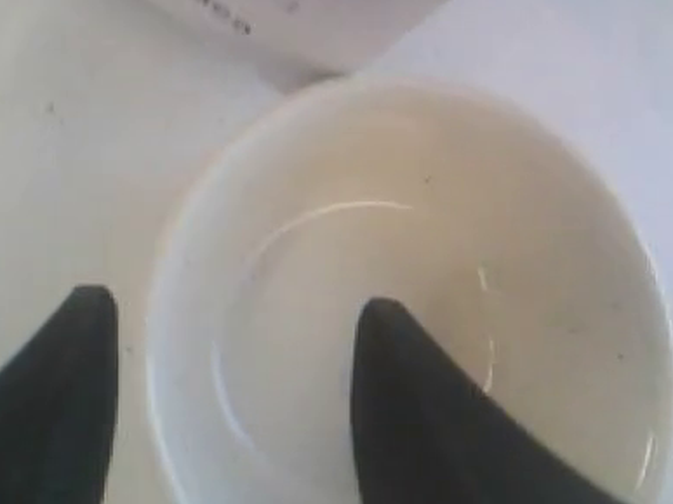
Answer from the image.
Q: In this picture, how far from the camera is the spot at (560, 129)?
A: Estimated at 27 cm.
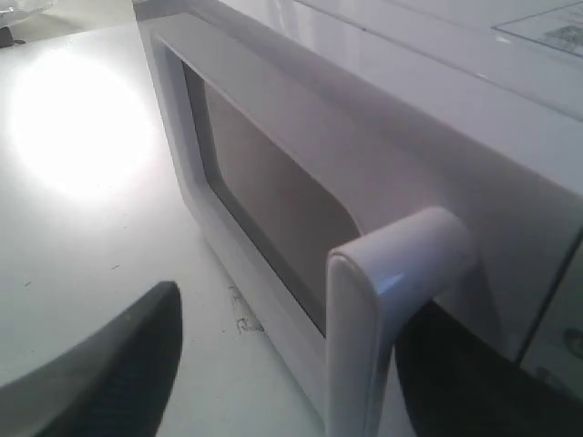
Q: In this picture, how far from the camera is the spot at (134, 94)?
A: Estimated at 68 cm.
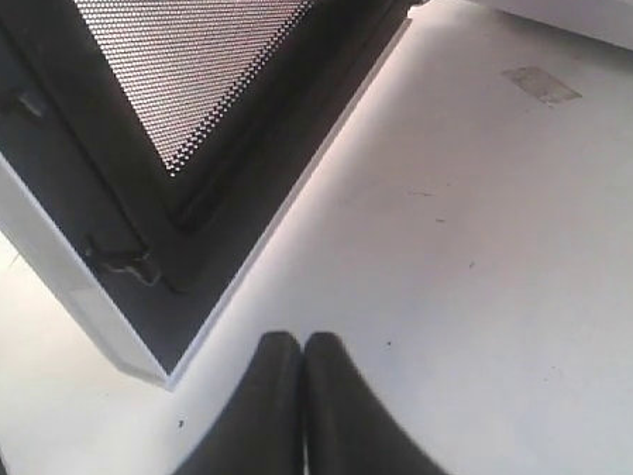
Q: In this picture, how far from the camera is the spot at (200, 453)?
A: Estimated at 8 cm.
